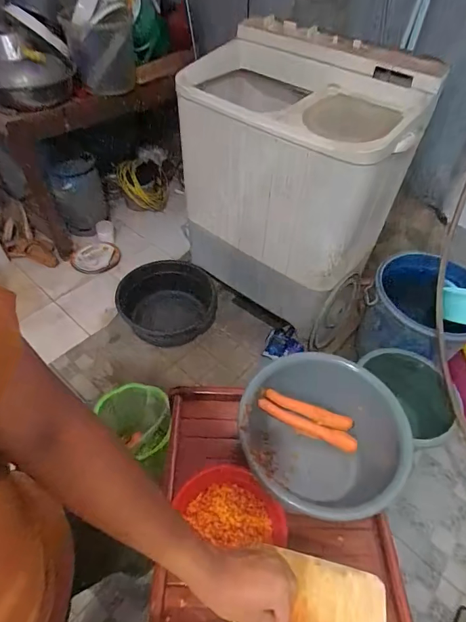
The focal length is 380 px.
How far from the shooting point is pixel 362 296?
1.518 metres

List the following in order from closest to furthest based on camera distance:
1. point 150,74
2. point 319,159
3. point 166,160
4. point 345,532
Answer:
1. point 345,532
2. point 319,159
3. point 150,74
4. point 166,160

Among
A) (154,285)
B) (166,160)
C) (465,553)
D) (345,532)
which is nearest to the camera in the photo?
(345,532)

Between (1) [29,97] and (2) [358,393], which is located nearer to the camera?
(2) [358,393]

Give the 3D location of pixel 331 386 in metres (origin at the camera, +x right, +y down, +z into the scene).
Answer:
(0.197, 0.151, 0.766)

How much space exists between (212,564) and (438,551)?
116.6 cm

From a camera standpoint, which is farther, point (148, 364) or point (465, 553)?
point (148, 364)

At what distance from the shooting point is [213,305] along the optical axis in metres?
1.694

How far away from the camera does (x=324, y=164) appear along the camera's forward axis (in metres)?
1.111

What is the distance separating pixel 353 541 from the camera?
70.8 centimetres

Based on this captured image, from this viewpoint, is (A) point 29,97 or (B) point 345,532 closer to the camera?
(B) point 345,532

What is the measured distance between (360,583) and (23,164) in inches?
78.13

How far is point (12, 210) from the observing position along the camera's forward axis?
1836mm

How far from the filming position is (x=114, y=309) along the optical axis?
175.5cm

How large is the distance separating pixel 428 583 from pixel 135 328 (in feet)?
4.511

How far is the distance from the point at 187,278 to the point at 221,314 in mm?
232

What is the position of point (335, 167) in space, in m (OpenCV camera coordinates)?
(0.297, -0.417, 1.109)

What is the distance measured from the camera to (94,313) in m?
1.747

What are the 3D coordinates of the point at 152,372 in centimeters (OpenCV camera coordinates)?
(-33.6, 25.4, 158.7)

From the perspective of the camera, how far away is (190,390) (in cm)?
86.5

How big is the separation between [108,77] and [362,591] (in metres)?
1.686

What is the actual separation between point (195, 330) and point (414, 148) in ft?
3.343

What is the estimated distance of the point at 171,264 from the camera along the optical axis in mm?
1839
